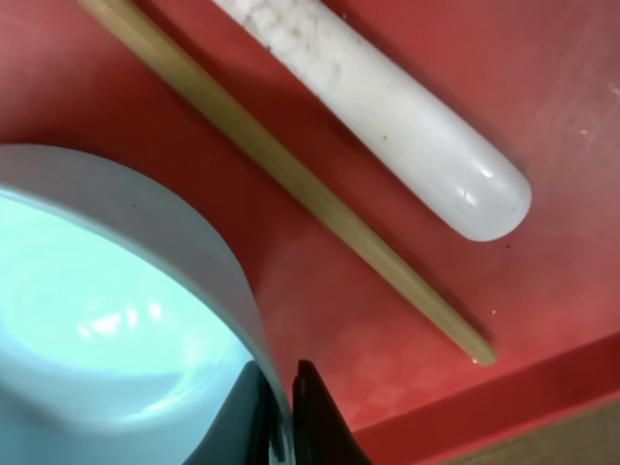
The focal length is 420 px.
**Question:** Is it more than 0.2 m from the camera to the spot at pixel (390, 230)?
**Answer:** No

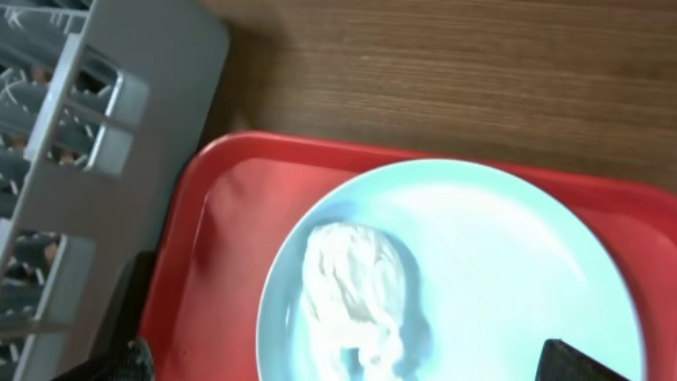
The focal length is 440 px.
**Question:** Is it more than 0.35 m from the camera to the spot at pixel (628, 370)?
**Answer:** No

